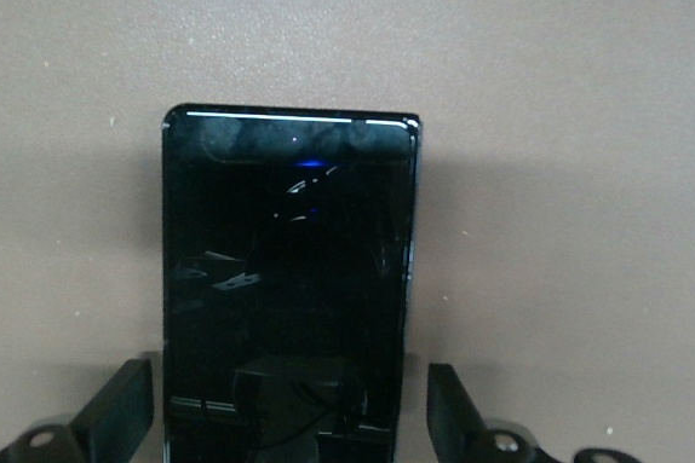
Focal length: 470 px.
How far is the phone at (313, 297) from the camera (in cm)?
13.3
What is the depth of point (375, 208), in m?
0.128
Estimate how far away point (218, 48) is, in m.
0.132
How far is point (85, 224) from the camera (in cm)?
13.9
